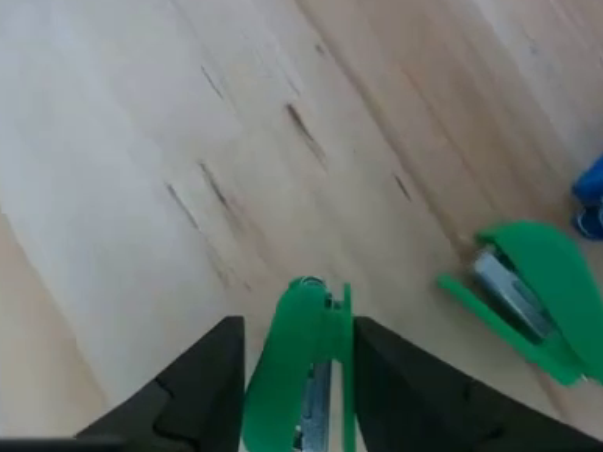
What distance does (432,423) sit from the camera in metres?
0.069

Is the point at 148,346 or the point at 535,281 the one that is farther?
the point at 148,346

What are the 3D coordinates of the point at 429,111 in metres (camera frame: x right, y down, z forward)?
(0.030, -0.028, 0.127)

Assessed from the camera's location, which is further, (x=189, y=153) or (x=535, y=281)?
(x=189, y=153)

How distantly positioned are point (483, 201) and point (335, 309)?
0.045m

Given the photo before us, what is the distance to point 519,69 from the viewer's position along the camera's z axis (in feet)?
0.413

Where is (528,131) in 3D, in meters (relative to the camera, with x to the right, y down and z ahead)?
(0.053, -0.022, 0.126)

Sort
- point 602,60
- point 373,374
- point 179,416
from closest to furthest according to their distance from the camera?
point 179,416 < point 373,374 < point 602,60

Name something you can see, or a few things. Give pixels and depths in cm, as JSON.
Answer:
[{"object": "little green stapler", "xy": [301, 384], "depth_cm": 10.4}, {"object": "bench", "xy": [33, 167], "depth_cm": 13.2}]

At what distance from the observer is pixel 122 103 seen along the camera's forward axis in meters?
0.131

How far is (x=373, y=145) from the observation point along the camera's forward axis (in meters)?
0.128

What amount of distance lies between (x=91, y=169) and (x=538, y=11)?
117 millimetres

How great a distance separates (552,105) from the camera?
0.125 metres

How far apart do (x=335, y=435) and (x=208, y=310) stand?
0.045 m

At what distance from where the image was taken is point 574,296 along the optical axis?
0.356 feet

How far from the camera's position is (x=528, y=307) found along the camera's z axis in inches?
4.45

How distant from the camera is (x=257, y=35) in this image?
0.424 ft

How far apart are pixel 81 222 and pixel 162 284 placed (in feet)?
0.092
